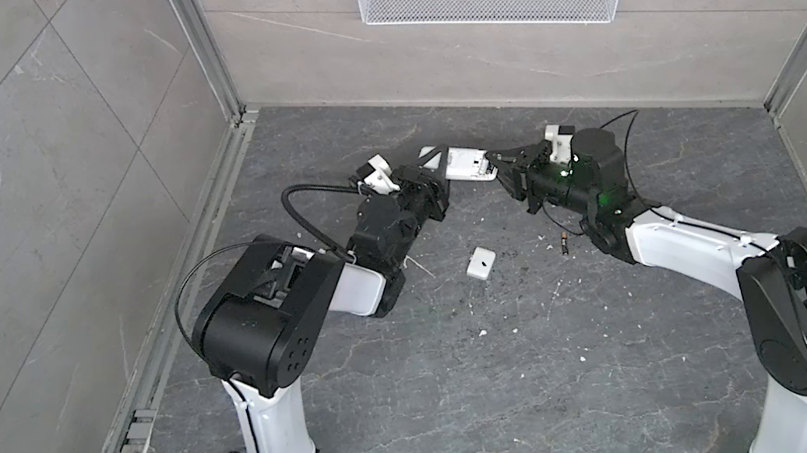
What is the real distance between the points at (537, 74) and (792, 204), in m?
0.556
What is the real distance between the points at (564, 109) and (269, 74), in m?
0.634
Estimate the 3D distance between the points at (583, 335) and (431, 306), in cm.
24.9
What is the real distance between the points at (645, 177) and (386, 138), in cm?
52.9
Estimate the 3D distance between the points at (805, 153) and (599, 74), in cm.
46.1
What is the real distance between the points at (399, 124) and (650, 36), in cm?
54.4
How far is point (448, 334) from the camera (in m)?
0.911
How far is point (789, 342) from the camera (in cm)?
49.7
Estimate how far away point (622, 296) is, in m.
0.958
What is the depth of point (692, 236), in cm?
61.5
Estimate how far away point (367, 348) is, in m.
0.896
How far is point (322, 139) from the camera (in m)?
1.174
